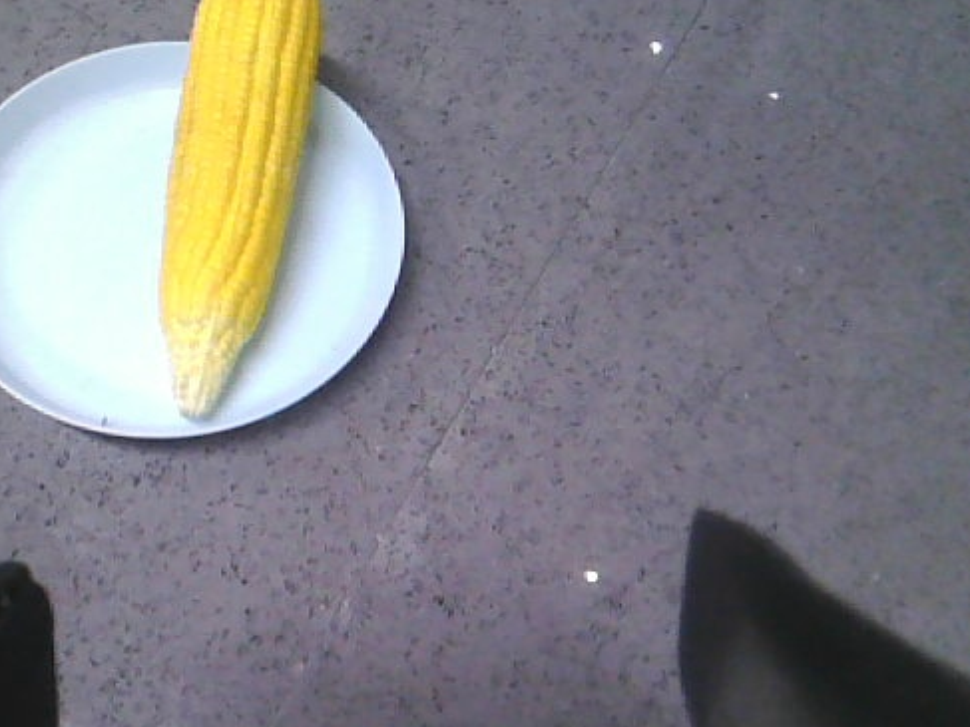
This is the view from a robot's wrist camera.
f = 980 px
Question: The plate at (50, 202) is the target. Which way does the corn have to move in the image to reach it, right or left?
Answer: left

Question: is the plate at (50, 202) down or up from the corn in the frame
Answer: down

